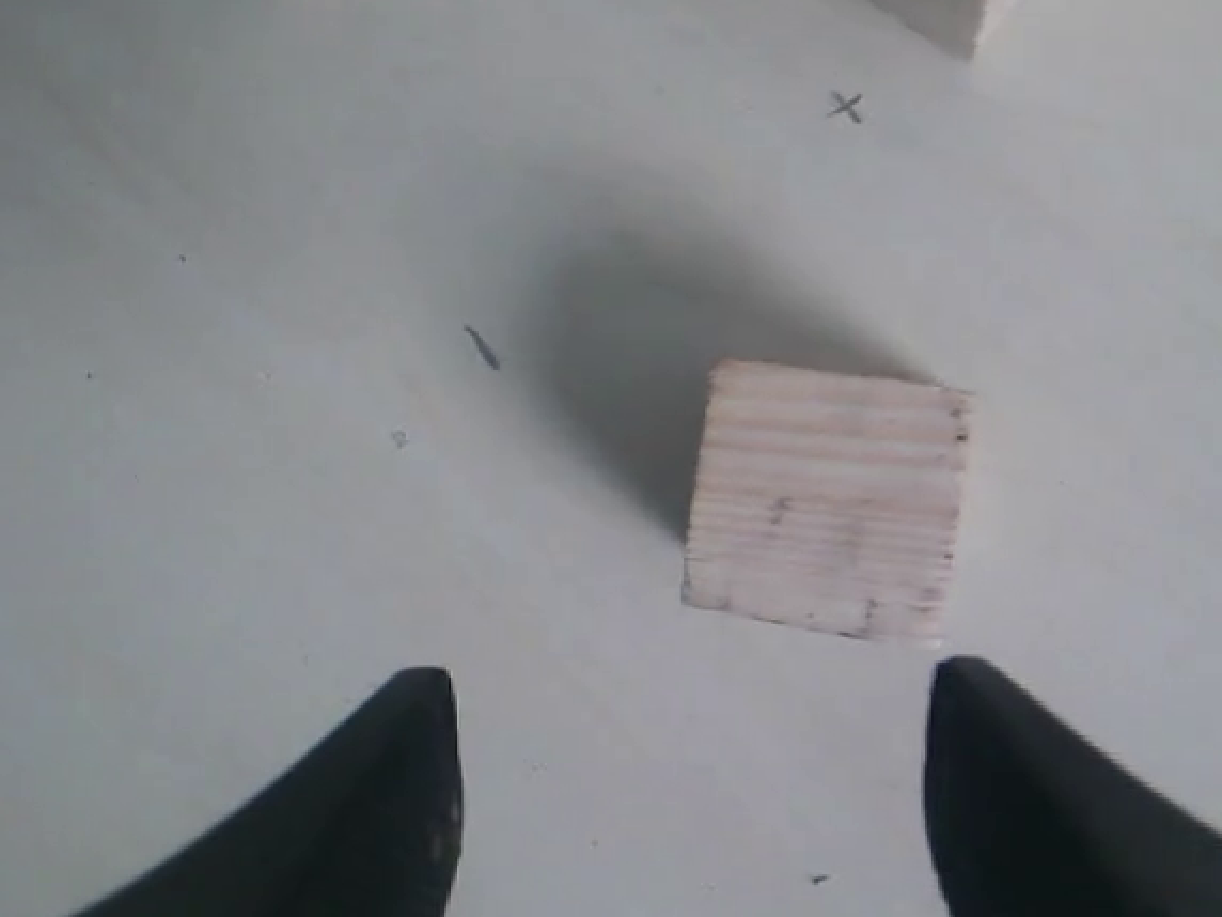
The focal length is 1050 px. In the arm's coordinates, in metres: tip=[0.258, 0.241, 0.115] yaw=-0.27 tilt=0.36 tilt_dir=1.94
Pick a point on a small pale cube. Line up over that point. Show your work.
Small pale cube: at (823, 522)
Going straight down, the gripper lands at: (777, 594)
Error right in the picture ≈ 0.008 m
Error up in the picture ≈ 0.015 m
Picture right, in the arm's axes = (cos(yaw), sin(yaw)) = (cos(-0.27), sin(-0.27)) = (0.964, -0.267)
Picture up, in the arm's axes = (-sin(yaw), cos(yaw)) = (0.267, 0.964)
Move = error right × picture right + error up × picture up = 0.008 × (0.964, -0.267) + 0.015 × (0.267, 0.964) = (0.012, 0.012) m
Target = tip + move = (0.258, 0.241) + (0.012, 0.012) = (0.270, 0.253) m
Length of the move = √(0.012² + 0.012²) = 0.017 m
Lined up to begin with (within 0.02 m)? 0.017 < 0.02, so yes
